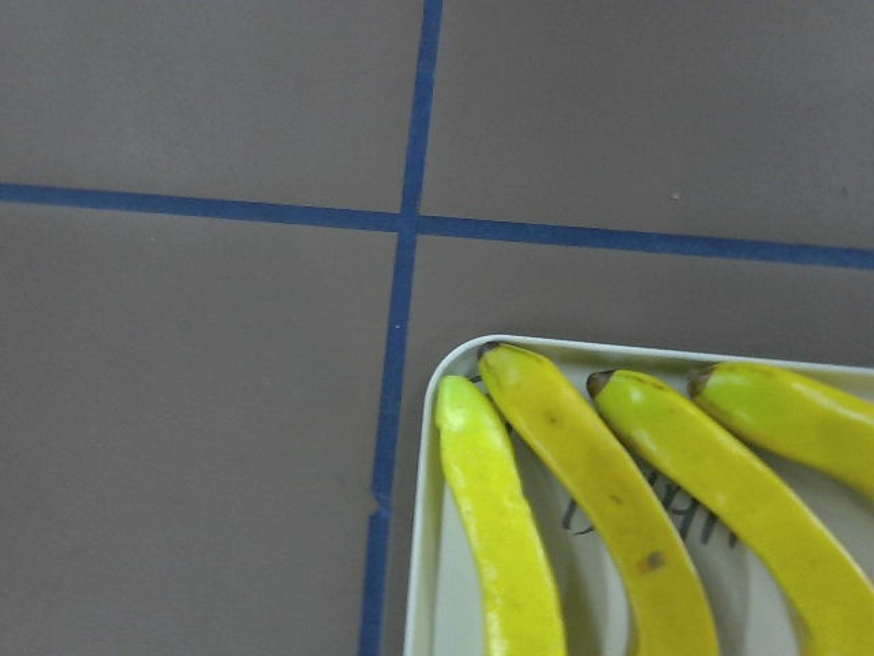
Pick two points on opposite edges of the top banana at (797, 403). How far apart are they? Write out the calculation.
Physical size ~ 3.4 cm
Opposite edges: (776, 452), (809, 377)
Apparent size = sqrt((809 - 776)**2 + (452 - 377)**2) = 82 px
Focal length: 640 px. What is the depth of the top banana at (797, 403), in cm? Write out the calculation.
Distance = focal length * physical size / apparent size = 640 * 3.4 / 82 = 26.5 cm
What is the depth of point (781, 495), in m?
0.249
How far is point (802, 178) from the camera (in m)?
0.302
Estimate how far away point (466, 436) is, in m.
0.265
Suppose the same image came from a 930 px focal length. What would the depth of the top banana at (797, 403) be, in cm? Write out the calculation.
Distance = focal length * physical size / apparent size = 930 * 3.4 / 82 = 38.6 cm
